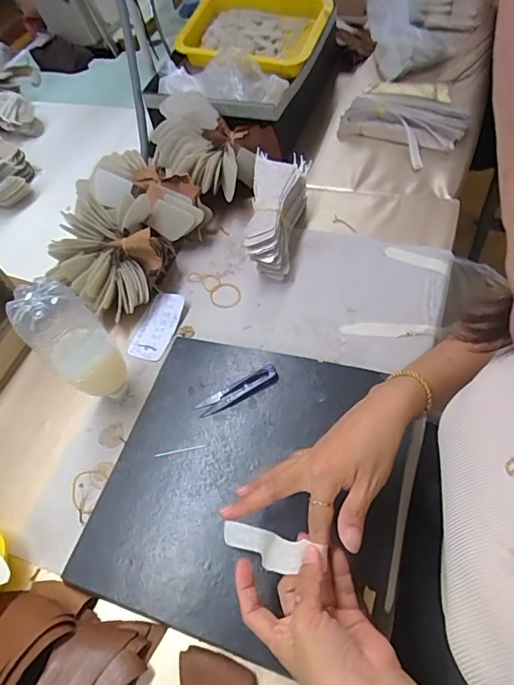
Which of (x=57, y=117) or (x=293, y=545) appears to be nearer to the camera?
(x=293, y=545)

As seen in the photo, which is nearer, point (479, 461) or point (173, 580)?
point (479, 461)

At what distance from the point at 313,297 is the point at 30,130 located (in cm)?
66.1

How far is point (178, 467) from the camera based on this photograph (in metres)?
0.51

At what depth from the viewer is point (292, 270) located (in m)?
0.65

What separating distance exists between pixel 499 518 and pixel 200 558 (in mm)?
297

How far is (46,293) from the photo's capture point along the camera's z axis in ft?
1.42

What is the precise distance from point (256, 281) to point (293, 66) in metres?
0.40

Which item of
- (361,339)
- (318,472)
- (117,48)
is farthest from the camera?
(117,48)

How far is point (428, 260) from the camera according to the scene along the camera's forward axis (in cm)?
63.3

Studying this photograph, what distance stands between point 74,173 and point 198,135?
37.6 cm

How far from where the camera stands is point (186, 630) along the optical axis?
434 mm

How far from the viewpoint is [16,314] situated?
43.2 centimetres

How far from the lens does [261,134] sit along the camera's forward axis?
2.377ft

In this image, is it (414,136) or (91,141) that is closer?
(414,136)

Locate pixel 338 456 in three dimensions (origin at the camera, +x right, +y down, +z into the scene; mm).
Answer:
(66, 92, 376)

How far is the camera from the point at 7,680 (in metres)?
0.41

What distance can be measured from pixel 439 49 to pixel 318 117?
0.854ft

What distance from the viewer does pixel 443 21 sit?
0.95m

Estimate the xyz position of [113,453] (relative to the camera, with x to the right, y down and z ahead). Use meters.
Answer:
(-0.171, 0.132, 0.554)

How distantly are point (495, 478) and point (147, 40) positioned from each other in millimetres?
1094

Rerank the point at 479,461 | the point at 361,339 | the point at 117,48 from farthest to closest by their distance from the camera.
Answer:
the point at 117,48 > the point at 361,339 > the point at 479,461

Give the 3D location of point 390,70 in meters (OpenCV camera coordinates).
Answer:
(0.249, -0.507, 0.864)
